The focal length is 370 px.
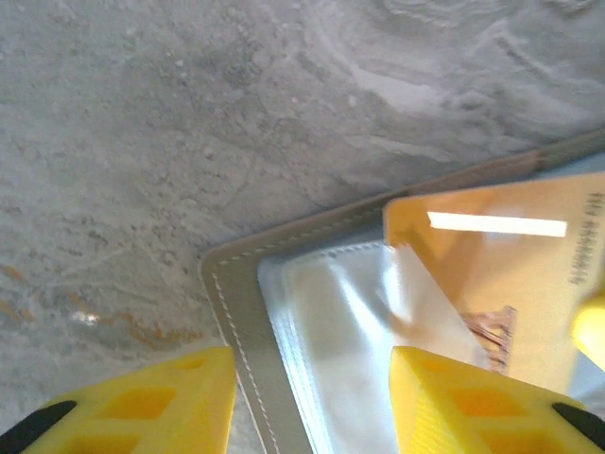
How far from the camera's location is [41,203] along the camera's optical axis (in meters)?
0.080

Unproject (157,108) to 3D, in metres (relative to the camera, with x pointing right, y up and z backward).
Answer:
(-0.033, 0.026, -0.081)

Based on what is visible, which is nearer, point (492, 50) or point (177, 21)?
point (177, 21)

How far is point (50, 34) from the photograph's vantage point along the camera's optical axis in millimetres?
72

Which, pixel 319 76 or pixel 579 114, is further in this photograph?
pixel 579 114

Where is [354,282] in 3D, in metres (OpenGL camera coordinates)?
(0.012, -0.014, -0.093)

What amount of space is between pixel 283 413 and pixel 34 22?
0.116 metres

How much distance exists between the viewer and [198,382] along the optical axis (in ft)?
0.233

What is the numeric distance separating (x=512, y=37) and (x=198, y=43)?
8.3cm

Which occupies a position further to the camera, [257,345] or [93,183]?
[257,345]

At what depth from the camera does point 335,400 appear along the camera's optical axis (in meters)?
0.108

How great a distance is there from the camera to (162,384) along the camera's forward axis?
2.78 inches

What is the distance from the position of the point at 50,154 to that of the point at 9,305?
0.037 metres

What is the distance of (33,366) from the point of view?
0.090 m

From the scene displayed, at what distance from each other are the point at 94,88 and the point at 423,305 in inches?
3.58

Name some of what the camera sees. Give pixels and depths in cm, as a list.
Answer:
- grey marbled stone-look tabletop (190, 142): 8.5 cm
- slick yellow-orange rectangular plastic card (510, 274): 9.2 cm

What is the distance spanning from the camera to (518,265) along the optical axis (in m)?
0.091

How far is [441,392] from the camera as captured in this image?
0.216ft
